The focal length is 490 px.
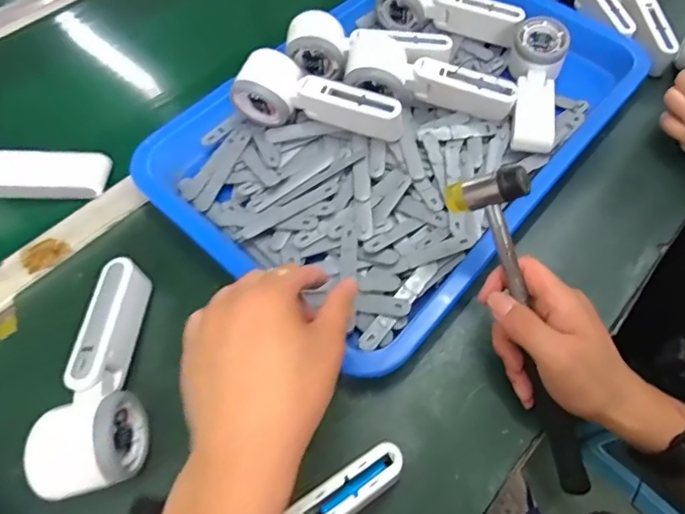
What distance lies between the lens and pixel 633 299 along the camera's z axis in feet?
1.30

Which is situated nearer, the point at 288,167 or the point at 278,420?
the point at 278,420

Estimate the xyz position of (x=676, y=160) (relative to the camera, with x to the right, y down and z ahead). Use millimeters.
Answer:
(342, -98, 450)

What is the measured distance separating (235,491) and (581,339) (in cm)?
22.4

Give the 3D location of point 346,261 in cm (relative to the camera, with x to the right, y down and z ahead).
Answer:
(0.7, 0.3, 43.1)

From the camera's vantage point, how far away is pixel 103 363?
40.8 centimetres

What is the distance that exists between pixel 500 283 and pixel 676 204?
0.747 ft

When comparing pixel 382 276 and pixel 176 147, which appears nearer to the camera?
pixel 382 276

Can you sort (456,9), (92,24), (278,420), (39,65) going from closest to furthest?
(278,420) < (456,9) < (39,65) < (92,24)

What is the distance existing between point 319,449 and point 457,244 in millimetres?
194

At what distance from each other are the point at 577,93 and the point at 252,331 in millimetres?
445

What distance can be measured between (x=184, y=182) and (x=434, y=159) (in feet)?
0.81

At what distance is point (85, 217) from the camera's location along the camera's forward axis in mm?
518

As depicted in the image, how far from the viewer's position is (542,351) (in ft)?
1.05

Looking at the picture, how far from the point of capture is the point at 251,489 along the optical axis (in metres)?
0.25

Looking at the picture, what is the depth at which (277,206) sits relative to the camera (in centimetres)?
47.6

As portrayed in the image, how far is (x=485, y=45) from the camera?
54.7 centimetres

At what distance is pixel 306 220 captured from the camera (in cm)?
45.5

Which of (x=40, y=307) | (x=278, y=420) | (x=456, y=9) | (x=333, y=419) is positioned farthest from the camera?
(x=456, y=9)

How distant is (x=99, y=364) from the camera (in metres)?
0.41

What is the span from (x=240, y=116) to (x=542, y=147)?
0.30 metres

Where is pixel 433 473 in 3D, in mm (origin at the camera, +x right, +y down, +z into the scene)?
(70, 158, 369)

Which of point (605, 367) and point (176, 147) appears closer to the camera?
point (605, 367)
